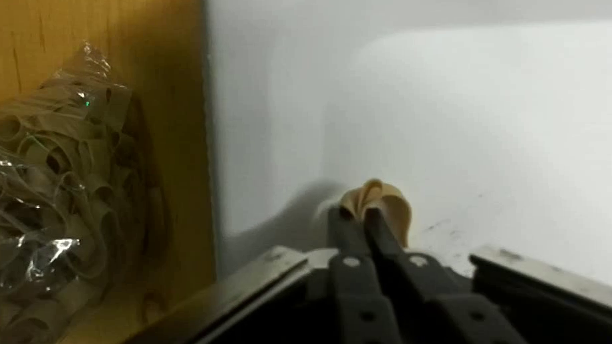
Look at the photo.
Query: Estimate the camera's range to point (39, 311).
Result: Approximately 22.2 cm
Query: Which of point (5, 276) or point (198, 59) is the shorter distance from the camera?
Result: Point (5, 276)
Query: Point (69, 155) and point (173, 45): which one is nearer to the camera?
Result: Point (69, 155)
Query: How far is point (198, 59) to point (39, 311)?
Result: Approximately 18.3 cm
